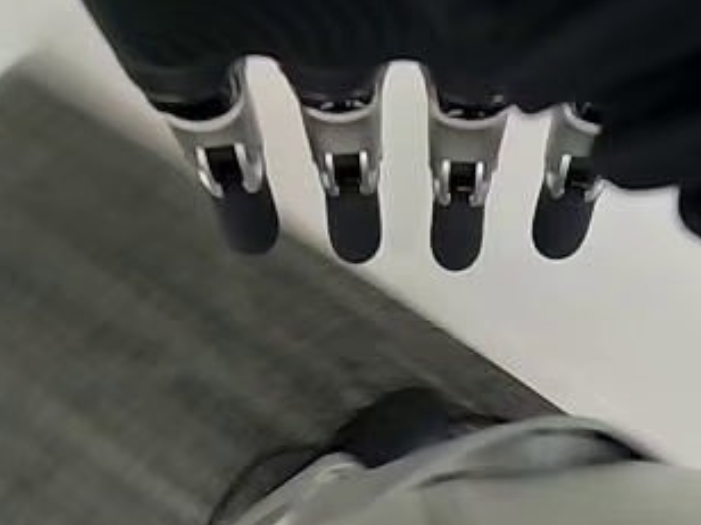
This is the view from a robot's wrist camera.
Operator: What's the range from the camera to the point at <358, 514>?
Robot: ~6.9in
Operator: The point at <419, 351> nearer to the lens than the point at <335, 48>?
Robot: nope
Operator: please estimate depth for the point at <356, 144>
Robot: ~5.7in
Operator: Less than 2in from the camera: is that where the point at <683, 162> is?
Robot: nope
Operator: From the point at <419, 351>, how far is the point at <683, 162>?
Robot: ~22.3in
